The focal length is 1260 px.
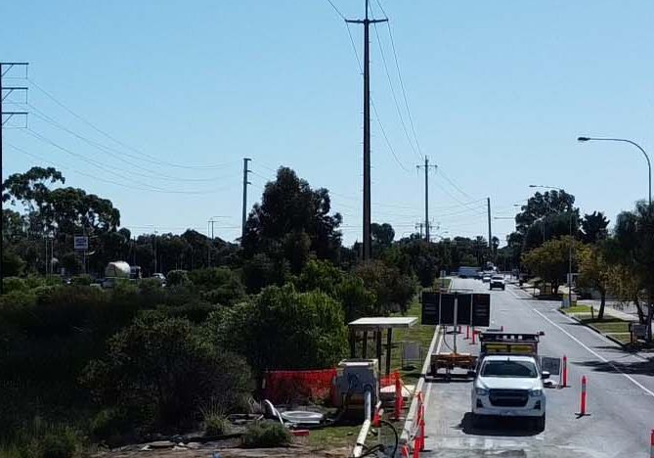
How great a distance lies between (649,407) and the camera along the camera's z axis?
34712 millimetres

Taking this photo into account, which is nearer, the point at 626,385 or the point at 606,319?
the point at 626,385

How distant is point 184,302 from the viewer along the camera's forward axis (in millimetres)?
54340

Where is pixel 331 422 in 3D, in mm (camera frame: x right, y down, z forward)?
(120, 4792, 31118)

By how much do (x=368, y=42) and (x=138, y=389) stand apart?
29.2 m

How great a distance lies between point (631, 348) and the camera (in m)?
56.7

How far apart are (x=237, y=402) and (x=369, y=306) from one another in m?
21.5

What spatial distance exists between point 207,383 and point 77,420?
4484mm

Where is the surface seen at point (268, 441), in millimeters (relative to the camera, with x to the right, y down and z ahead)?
(-1281, 4652, 27334)

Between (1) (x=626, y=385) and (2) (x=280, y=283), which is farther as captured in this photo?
(2) (x=280, y=283)

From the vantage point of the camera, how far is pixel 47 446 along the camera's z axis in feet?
93.6

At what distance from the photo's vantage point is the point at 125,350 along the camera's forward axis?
105 feet

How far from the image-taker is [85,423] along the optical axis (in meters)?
33.2

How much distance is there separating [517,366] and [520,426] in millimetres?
2218

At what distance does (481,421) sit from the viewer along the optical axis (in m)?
30.8

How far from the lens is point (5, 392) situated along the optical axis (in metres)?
40.9

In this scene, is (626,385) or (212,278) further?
(212,278)

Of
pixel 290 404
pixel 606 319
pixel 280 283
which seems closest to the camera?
pixel 290 404

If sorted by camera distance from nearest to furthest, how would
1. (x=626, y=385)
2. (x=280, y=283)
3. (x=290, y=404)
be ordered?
(x=290, y=404) < (x=626, y=385) < (x=280, y=283)

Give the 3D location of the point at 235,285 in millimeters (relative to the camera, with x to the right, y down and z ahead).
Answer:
(-4836, 2959, 66019)

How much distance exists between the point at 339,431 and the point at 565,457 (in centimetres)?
597

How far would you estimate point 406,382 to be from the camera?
4130 centimetres

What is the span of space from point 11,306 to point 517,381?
103 feet
